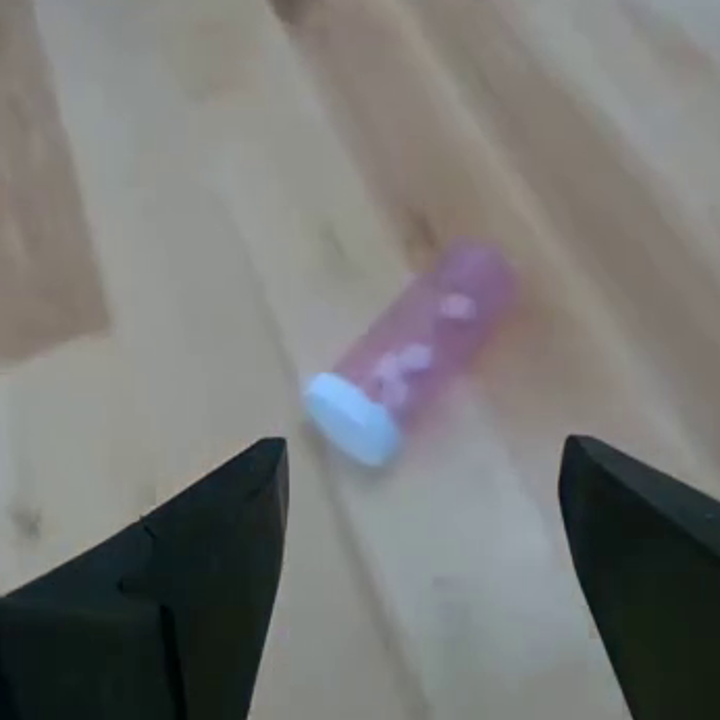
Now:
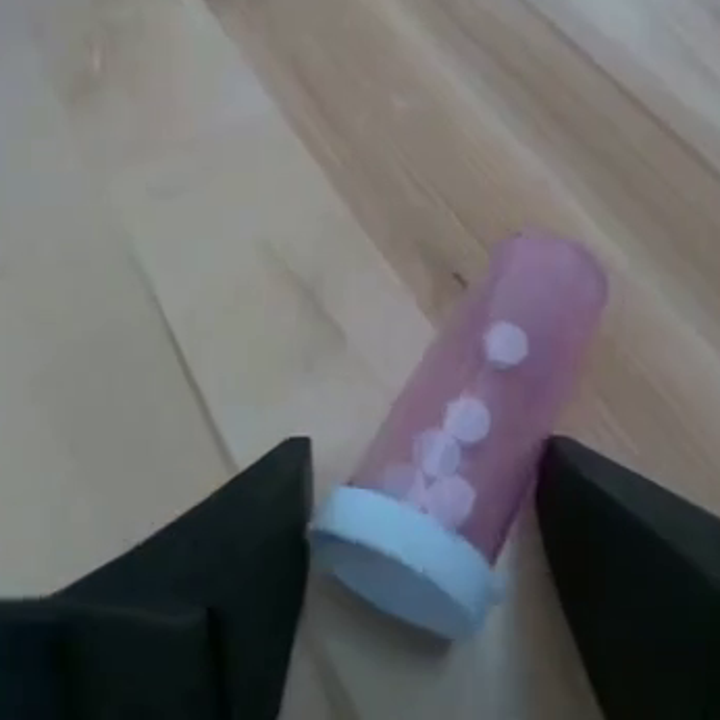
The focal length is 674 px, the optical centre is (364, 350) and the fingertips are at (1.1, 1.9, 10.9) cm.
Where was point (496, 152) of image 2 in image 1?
[470, 150]
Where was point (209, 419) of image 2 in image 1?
[264, 305]
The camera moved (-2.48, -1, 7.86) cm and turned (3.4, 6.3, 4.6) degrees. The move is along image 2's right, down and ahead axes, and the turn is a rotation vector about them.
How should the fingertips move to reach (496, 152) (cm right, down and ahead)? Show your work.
In image 1: (470, 150)
Lens distortion: small
With the camera's turn undone = (470, 150) rotated by (-3.4, -6.3, -4.6) degrees = (380, 190)
Parallax in x = 380 - 496 = -116 px
Pixels from centre = 380 - 364 = 16 px
Depth = (focal length · move right - pixels from centre · move ahead) / parallax = (674 · (-2.48) - 16 · 7.86) / (-116) = (-1671.52 - 125.76) / (-116) = -1797.28 / (-116) = 15.5 cm
Right of the camera = (x - centre x) · depth / focal length = (496 - 364) · 15.5 / 674 = 3.0 cm
Down from the camera = (y - centre y) · depth / focal length = (152 - 350) · 15.5 / 674 = -4.6 cm
From the fingertips = (right, down, depth) - fingertips = (3.0, -4.6, 15.5) - (1.1, 1.9, 10.9) = (1.9, -6.5, 4.6) cm
Between the fingers? no
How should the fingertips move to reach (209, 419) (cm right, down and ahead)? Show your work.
In image 1: (264, 305)
Lens distortion: small
With the camera's turn undone = (264, 305) rotated by (-3.4, -6.3, -4.6) degrees = (185, 356)
Parallax in y = 356 - 419 = -63 px
Pixels from centre = 356 - 350 = 6 px
Depth = (focal length · move down - pixels from centre · move ahead) / parallax = (674 · (-1) - 6 · 7.86) / (-63) = (-674 - 47.16) / (-63) = -721.16 / (-63) = 11.4 cm
Right of the camera = (x - centre x) · depth / focal length = (209 - 364) · 11.4 / 674 = -2.6 cm
Down from the camera = (y - centre y) · depth / focal length = (419 - 350) · 11.4 / 674 = 1.2 cm
From the fingertips = (right, down, depth) - fingertips = (-2.6, 1.2, 11.4) - (1.1, 1.9, 10.9) = (-3.7, -0.7, 0.5) cm
Between the fingers? maybe
